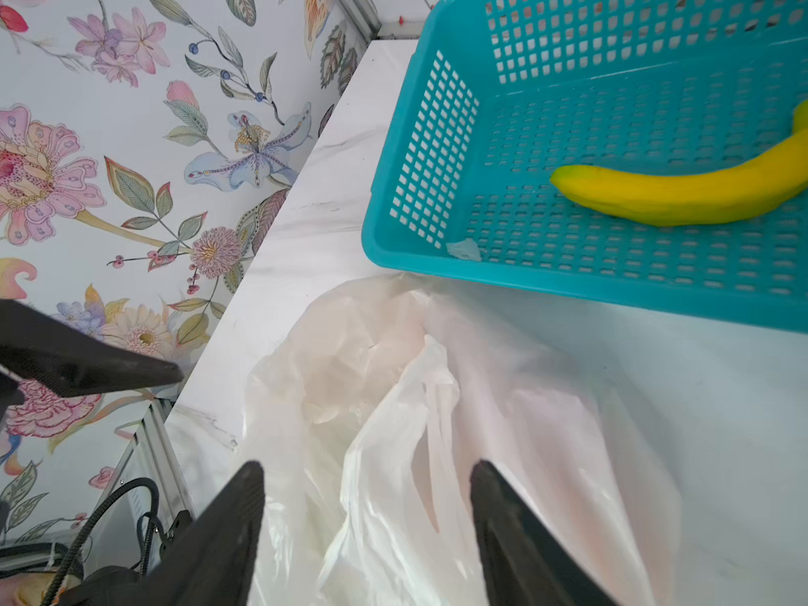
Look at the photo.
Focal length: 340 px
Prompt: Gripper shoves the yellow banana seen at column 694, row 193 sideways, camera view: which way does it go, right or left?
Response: right

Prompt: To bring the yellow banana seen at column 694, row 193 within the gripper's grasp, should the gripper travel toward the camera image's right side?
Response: yes

